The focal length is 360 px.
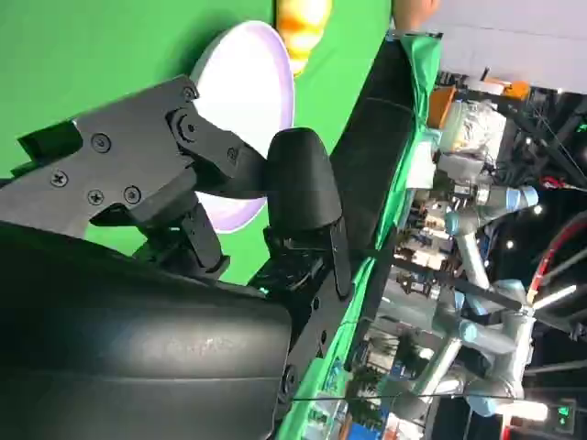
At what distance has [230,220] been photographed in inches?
13.44

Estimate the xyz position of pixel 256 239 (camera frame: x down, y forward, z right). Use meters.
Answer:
(0.020, 0.445, -0.046)

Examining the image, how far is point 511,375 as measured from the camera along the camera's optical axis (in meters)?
1.099

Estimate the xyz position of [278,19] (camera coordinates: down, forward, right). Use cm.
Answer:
(-19.9, 34.8, -1.5)

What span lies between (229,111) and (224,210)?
0.091 meters

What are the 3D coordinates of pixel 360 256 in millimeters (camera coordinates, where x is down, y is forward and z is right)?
(88, 961, 179)

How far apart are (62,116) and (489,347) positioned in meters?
1.278

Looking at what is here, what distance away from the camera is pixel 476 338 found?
113.2 centimetres

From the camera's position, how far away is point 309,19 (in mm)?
352

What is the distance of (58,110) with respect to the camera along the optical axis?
7.21 inches

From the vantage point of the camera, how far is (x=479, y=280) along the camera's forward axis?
1.189 metres

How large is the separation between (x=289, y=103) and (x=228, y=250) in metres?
0.173

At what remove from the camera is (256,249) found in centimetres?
45.2

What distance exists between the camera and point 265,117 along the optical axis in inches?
14.97

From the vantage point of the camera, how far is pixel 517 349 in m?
1.088
